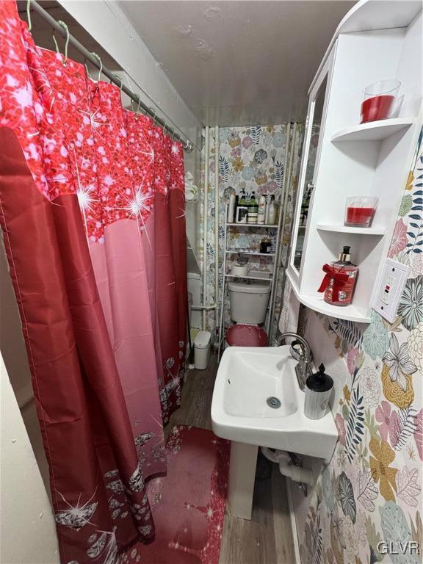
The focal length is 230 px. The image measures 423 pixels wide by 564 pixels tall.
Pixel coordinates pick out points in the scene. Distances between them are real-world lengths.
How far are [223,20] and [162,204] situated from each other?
794mm

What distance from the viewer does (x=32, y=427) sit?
814 mm

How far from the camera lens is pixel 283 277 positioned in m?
2.26

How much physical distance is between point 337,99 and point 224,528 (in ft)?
6.47

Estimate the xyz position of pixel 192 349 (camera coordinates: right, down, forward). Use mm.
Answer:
(-204, 711, 2395)

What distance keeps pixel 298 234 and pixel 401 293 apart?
0.57 meters

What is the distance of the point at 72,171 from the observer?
684 mm

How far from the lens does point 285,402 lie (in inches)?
44.3

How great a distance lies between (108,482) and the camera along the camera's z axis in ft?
3.30

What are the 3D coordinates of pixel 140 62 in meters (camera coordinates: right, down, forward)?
(-0.33, -1.02, 1.06)

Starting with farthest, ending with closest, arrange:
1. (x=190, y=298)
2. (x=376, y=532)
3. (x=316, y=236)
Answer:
1. (x=190, y=298)
2. (x=316, y=236)
3. (x=376, y=532)

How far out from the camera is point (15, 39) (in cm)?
50

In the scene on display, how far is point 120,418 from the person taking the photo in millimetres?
850

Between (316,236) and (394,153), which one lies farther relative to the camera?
(316,236)

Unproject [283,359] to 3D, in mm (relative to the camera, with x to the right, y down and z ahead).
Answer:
(397, 430, 1270)

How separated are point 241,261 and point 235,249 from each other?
5.5 inches

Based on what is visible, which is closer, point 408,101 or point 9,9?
point 9,9

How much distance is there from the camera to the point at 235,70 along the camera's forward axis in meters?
1.22

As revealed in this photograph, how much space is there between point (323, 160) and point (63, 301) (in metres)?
0.92

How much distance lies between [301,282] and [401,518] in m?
0.64

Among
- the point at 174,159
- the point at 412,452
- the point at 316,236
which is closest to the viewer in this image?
the point at 412,452

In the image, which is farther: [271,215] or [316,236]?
[271,215]

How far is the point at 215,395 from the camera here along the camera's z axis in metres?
1.02
